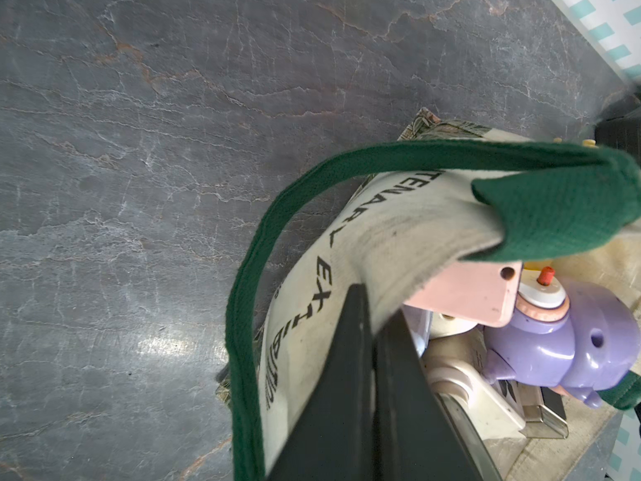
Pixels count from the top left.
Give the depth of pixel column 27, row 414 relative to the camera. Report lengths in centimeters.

24.6 centimeters

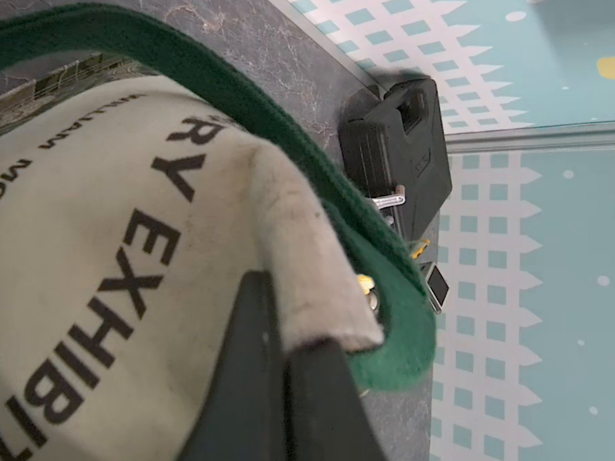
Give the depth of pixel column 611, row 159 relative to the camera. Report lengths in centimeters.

81.1 centimeters

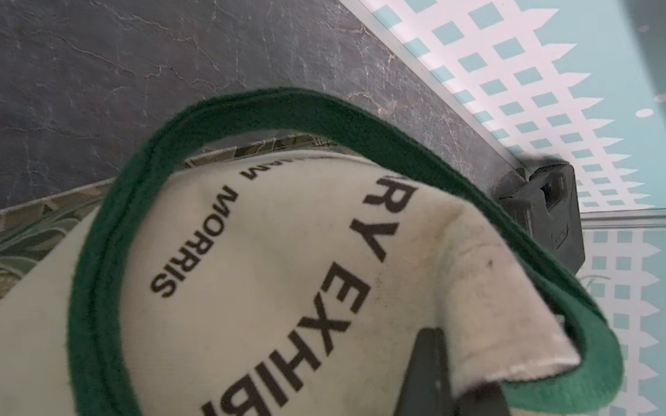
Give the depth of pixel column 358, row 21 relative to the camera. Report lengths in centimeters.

46.3 centimeters

